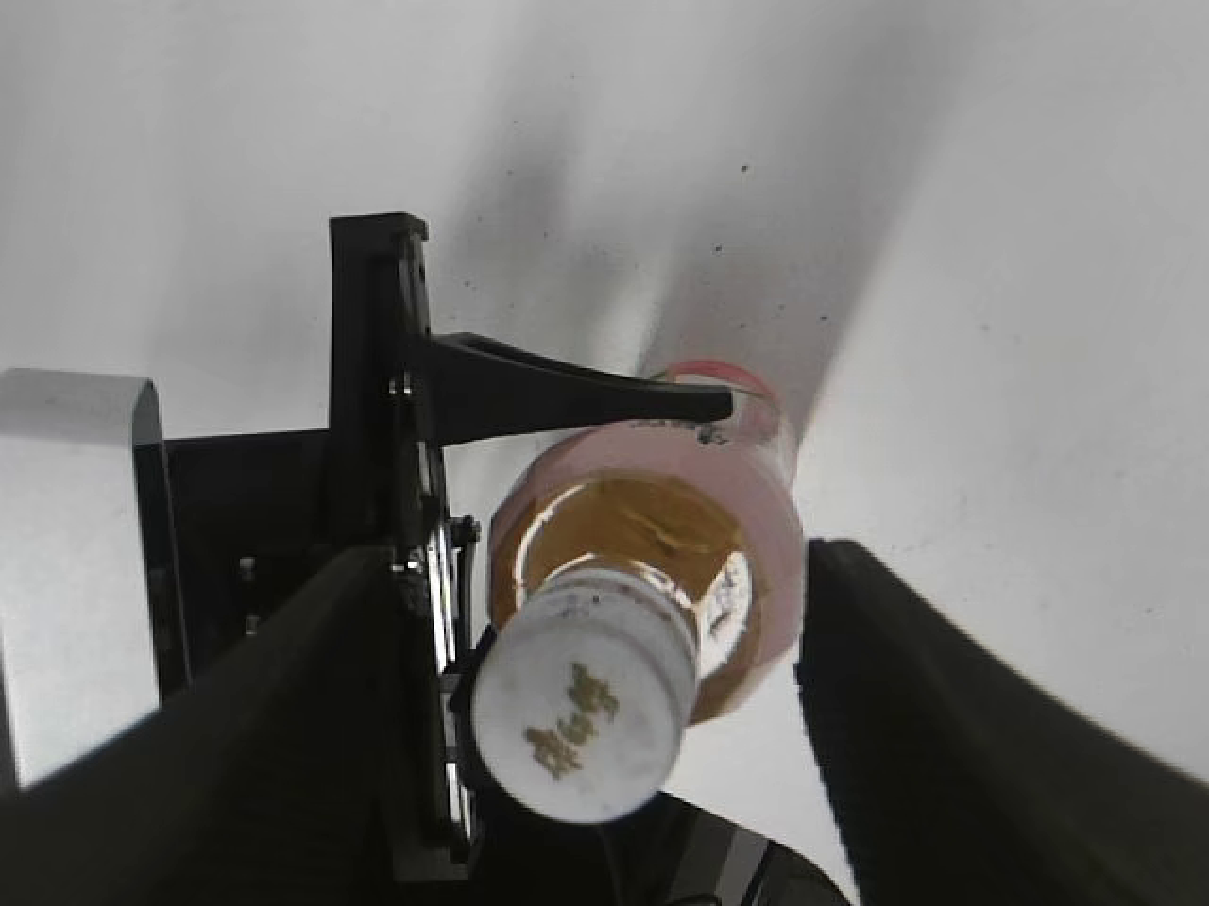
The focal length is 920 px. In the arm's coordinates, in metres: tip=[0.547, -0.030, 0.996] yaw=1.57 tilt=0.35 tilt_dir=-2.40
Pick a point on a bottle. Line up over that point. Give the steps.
Bottle: at (654, 538)
Spot straight below the gripper: (599, 613)
Error right in the image ≈ 0.003 m
Error up in the image ≈ 0.002 m
Image right, in the arm's axes = (cos(yaw), sin(yaw)) = (cos(1.57), sin(1.57)) = (0.001, 1.000)
Image up, in the arm's axes = (-sin(yaw), cos(yaw)) = (-1.000, 0.001)
Move = error right * image right + error up * image up = 0.003 * (0.001, 1.000) + 0.002 * (-1.000, 0.001) = (-0.002, 0.003) m
Goal = tip + move = (0.547, -0.030) + (-0.002, 0.003) = (0.545, -0.027) m
Distance to move = sqrt((-0.002)^2 + 0.003^2) = 0.004 m
Lined up to begin with (within 0.02 m)? 0.004 < 0.02, so yes
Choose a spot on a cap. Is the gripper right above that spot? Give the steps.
Cap: at (578, 712)
Spot straight below the gripper: (599, 613)
Error right in the image ≈ -0.001 m
Error up in the image ≈ -0.010 m
Image right, in the arm's axes = (cos(yaw), sin(yaw)) = (cos(1.57), sin(1.57)) = (0.001, 1.000)
Image up, in the arm's axes = (-sin(yaw), cos(yaw)) = (-1.000, 0.001)
Move = error right * image right + error up * image up = -0.001 * (0.001, 1.000) + (-0.010) * (-1.000, 0.001) = (0.010, -0.001) m
Goal = tip + move = (0.547, -0.030) + (0.010, -0.001) = (0.557, -0.031) m
Distance to move = sqrt(0.010^2 + (-0.001)^2) = 0.010 m
Lined up (within 0.02 m)? 0.010 < 0.02, so yes
